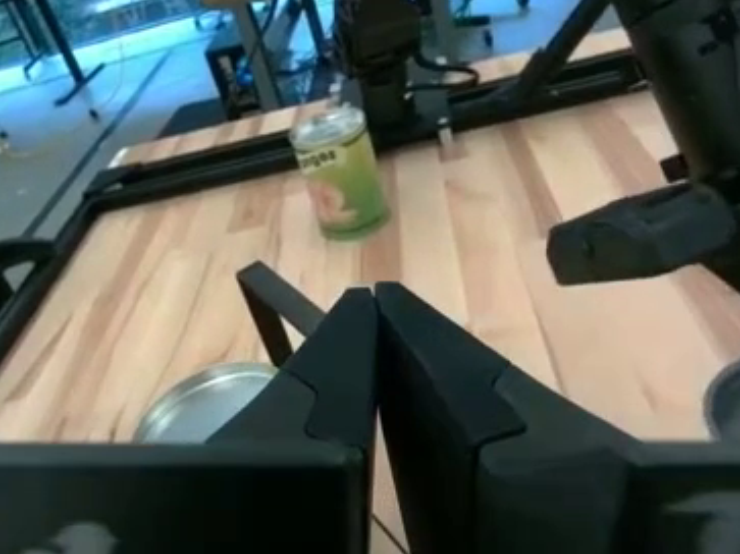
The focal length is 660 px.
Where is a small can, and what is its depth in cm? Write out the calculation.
Position in the image: (331, 137)
Edges: (322, 112), (362, 234)
Apparent size = sqrt((362 - 322)^2 + (234 - 112)^2) = 128 px
True size: about 11.3 cm
Distance = focal length * true size / apparent size = 660 * 11.3 / 128 = 58.3 cm
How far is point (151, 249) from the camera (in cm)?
68.1
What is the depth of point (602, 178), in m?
0.561
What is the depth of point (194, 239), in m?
0.673
